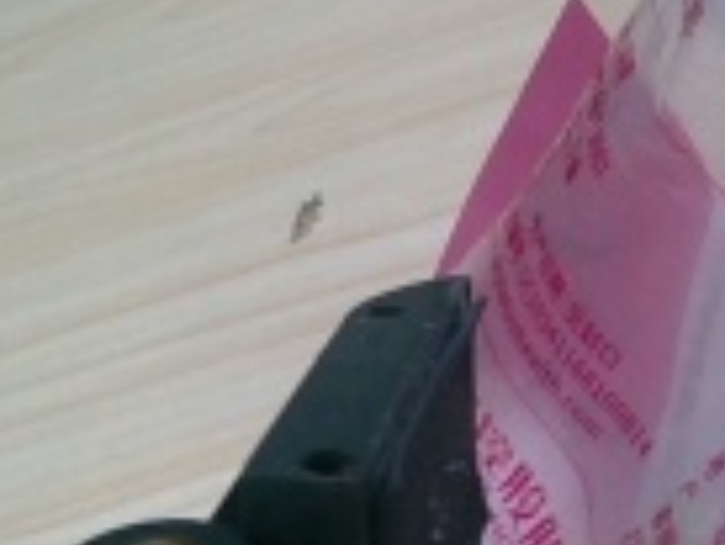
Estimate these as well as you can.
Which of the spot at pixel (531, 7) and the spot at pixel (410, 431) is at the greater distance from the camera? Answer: spot at pixel (531, 7)
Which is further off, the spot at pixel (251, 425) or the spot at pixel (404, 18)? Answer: spot at pixel (404, 18)
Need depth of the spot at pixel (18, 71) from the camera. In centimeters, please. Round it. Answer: 36
